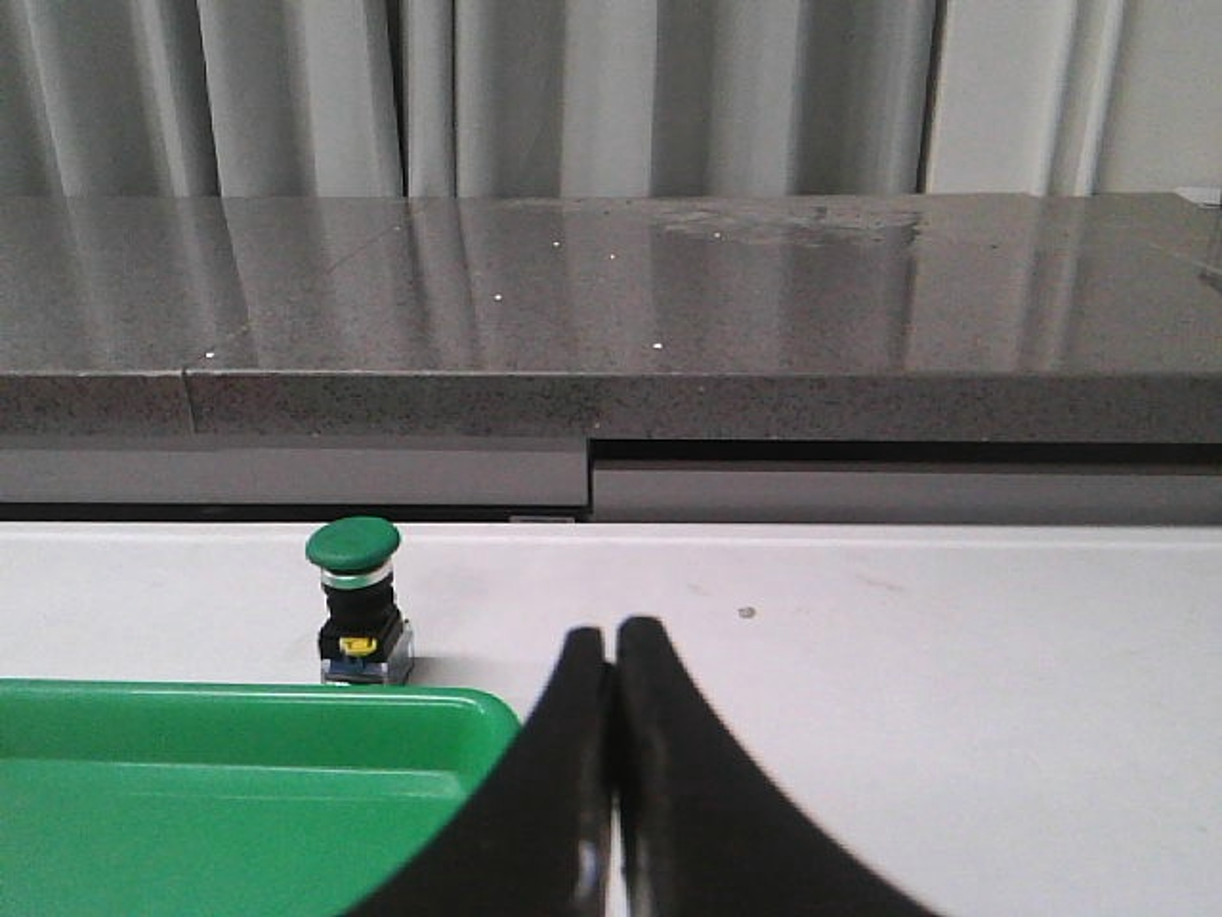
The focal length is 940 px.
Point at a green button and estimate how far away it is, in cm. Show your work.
Pixel: (358, 543)
Edges: (308, 544), (398, 544)
Size in pixels = 398 - 308 = 90 px
Actual size ≈ 3.6 cm
Distance = focal length × actual size / size in pixels = 940 × 3.6 / 90 = 37.6 cm
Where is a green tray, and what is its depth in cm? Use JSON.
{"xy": [210, 801], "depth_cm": 36.0}
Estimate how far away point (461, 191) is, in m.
0.989
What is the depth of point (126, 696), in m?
0.377
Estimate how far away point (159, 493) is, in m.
0.568
